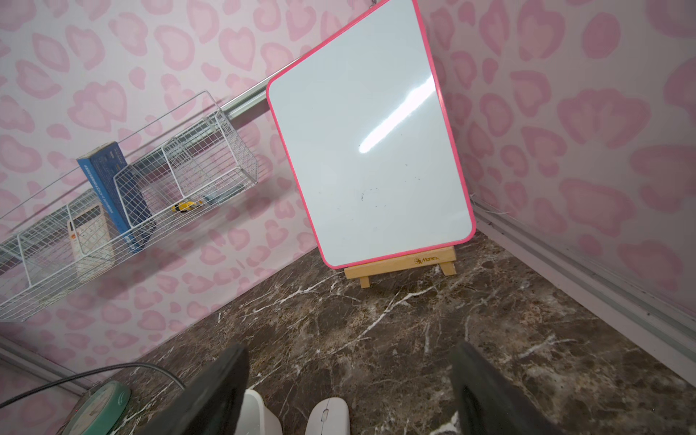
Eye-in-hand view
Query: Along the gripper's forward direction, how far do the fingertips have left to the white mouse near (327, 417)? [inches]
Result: 4.2
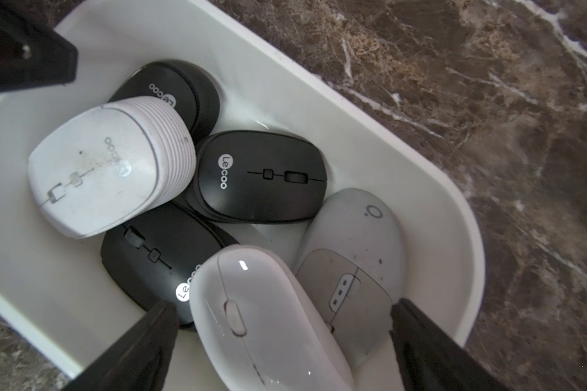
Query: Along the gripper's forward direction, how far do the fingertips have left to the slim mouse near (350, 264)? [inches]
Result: 1.5
